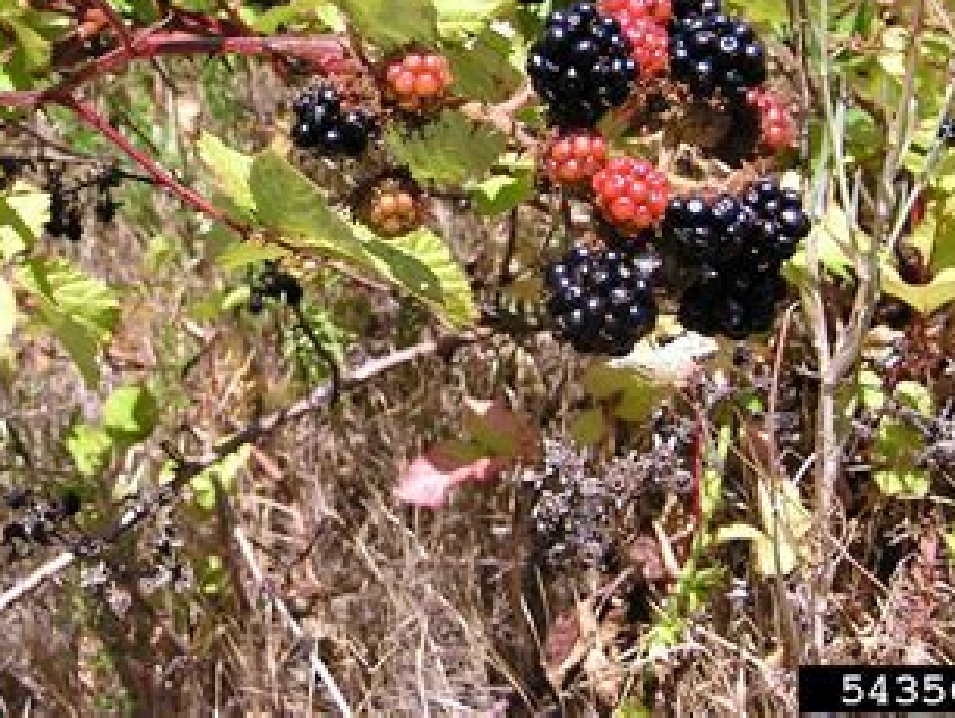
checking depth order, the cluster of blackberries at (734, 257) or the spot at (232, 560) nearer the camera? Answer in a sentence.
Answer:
Comparing how far the cluster of blackberries at (734, 257) and the spot at (232, 560) are from the camera, the nearer is the cluster of blackberries at (734, 257).
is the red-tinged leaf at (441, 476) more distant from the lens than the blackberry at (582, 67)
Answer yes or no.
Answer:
yes
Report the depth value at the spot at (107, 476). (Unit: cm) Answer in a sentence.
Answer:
The spot at (107, 476) is at a depth of 65.6 centimetres.
